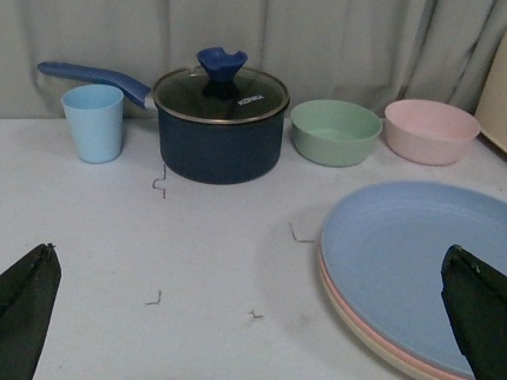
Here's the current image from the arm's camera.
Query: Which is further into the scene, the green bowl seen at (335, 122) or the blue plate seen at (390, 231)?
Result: the green bowl
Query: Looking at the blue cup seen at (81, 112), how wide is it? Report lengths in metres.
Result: About 0.064m, judging by the image.
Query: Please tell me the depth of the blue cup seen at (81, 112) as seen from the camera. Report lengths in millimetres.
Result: It's about 553mm away.
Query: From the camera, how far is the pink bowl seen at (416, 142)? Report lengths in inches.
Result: Around 23.6in.
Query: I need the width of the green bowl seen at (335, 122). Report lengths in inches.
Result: Looks like 4.3in.
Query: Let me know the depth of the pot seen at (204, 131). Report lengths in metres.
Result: About 0.526m from the camera.
